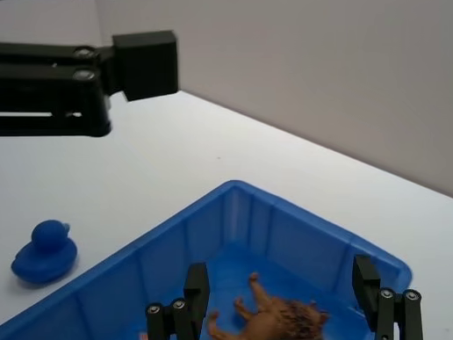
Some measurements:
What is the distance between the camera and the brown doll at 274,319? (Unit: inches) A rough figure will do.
10 inches, roughly.
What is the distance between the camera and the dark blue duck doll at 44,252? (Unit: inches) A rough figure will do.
12 inches, roughly.
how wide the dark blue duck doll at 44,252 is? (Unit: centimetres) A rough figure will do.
Something like 4 centimetres.
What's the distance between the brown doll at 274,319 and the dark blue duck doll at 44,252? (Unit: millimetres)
approx 206 millimetres
